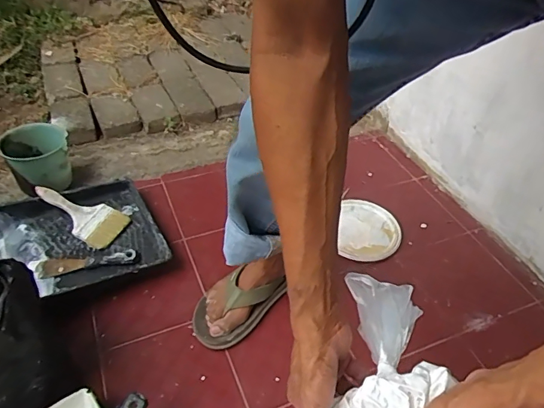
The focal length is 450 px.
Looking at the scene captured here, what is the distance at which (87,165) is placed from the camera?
117.3cm

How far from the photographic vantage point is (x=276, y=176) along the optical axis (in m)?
0.338

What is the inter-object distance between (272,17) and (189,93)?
117.4 centimetres

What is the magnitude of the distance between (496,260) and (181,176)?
29.65 inches

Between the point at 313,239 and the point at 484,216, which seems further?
the point at 484,216

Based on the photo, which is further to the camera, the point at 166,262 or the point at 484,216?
the point at 484,216

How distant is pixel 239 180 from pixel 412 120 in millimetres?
836

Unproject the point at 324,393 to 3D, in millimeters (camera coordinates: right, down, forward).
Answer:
(43, 158, 372)

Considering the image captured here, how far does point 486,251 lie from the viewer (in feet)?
3.249

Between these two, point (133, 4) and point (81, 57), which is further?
point (133, 4)

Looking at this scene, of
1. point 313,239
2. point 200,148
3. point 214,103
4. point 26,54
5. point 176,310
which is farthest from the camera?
point 26,54

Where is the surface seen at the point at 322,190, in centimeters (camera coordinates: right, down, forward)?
(3.9, -1.0, 34.7)

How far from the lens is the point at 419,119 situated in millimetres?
1184

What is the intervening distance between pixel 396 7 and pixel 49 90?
1.246 meters

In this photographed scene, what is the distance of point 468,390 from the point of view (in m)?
0.323

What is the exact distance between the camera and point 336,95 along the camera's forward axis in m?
0.330

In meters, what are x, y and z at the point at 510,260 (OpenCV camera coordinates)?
(0.516, 0.122, 0.971)

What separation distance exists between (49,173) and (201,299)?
0.454 m

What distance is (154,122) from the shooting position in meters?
1.282

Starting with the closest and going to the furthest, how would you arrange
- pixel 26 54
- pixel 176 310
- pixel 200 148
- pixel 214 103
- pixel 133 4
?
pixel 176 310, pixel 200 148, pixel 214 103, pixel 26 54, pixel 133 4

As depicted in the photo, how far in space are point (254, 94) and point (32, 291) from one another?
1.450 feet

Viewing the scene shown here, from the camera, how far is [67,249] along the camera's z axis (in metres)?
0.903

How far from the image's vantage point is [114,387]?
724 millimetres
